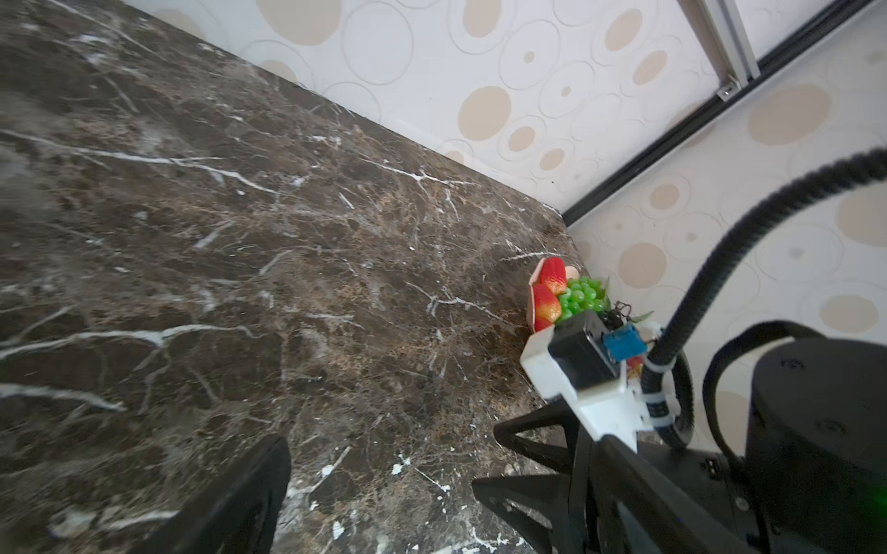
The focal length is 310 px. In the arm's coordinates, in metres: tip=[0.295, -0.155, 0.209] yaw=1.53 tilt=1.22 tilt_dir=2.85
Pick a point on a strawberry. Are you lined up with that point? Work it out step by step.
Strawberry: at (552, 275)
Spot straight below the gripper: (275, 508)
Offset right in the image ≈ 0.304 m
Offset up in the image ≈ 0.285 m
Image right, in the arm's axes = (cos(yaw), sin(yaw)) = (cos(1.53), sin(1.53)) = (0.041, 0.999)
Image up, in the arm's axes = (-sin(yaw), cos(yaw)) = (-0.999, 0.041)
Move = offset right × image right + offset up × image up = 0.304 × (0.041, 0.999) + 0.285 × (-0.999, 0.041) = (-0.272, 0.315) m
New position = tip + move = (0.295, -0.155) + (-0.272, 0.315) = (0.023, 0.160) m
Length of the move = √((-0.272)² + 0.315²) = 0.416 m
Lined up (within 0.02 m)? 0.416 ≥ 0.02, so no
